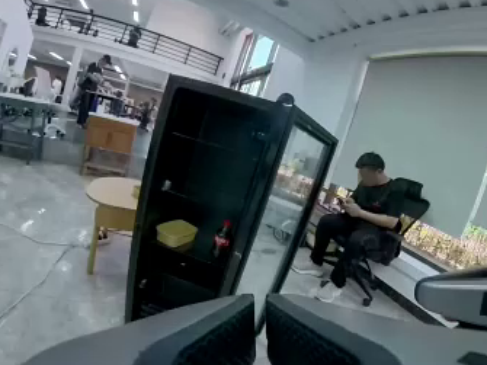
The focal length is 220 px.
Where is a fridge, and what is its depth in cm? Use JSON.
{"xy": [259, 178], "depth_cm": 59.3}
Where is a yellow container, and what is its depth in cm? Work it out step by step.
Position in the image: (175, 233)
Edge pixels: (157, 234), (195, 234)
Span in pixels = 195 - 157 = 38 px
True span ≈ 14.5 cm
Distance = focal length * true span / span in pixels = 220 * 14.5 / 38 = 83.9 cm
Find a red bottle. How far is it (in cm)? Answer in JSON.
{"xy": [224, 237], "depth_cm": 77.0}
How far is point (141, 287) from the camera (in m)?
0.767
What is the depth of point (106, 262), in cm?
112.7
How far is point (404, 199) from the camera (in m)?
1.551
